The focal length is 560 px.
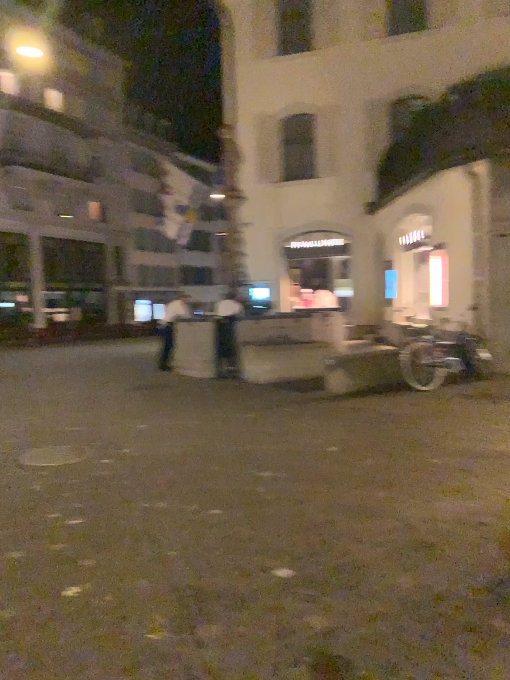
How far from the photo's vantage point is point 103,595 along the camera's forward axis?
9.80 ft

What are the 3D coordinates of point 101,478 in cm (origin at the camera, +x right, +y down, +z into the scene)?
(-132, 126, 488)

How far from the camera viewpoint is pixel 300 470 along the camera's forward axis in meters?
4.70

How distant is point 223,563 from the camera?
3273 mm

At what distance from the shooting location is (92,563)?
3.35 metres

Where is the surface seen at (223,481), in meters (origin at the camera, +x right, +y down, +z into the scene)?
(-0.25, 1.22, 4.63)

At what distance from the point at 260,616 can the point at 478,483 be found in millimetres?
2133

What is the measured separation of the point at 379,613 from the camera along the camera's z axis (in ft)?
8.81

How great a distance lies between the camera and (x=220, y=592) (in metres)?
2.97

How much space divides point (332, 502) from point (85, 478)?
221cm

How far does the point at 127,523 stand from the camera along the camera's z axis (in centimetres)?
392

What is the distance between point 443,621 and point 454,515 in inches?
45.9

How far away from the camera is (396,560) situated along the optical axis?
10.4 ft

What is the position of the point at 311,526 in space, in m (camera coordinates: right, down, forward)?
(0.37, 1.26, 3.67)

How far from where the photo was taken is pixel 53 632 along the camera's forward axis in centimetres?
267
